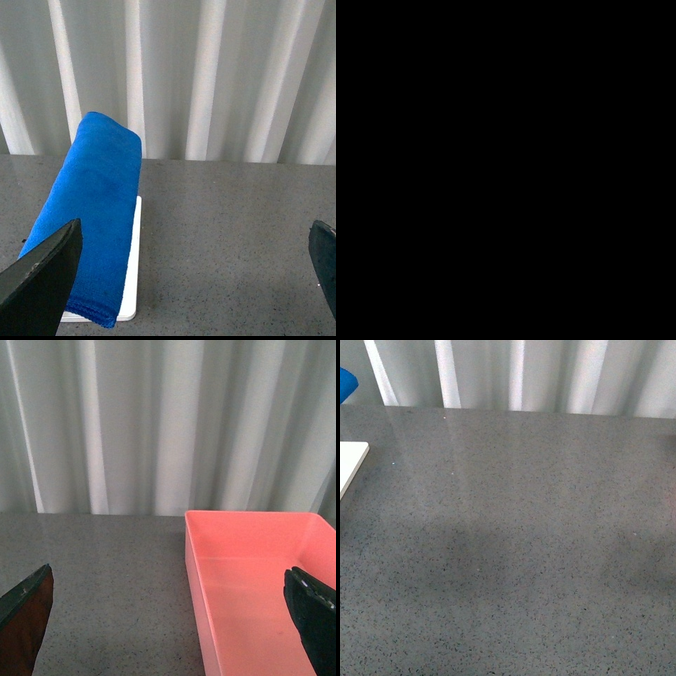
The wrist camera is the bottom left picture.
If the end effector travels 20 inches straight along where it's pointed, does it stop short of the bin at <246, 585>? No.
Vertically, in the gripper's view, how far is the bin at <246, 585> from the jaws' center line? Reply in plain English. Jog 11.5 inches down.
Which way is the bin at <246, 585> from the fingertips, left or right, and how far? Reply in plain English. About 7.1 inches right.
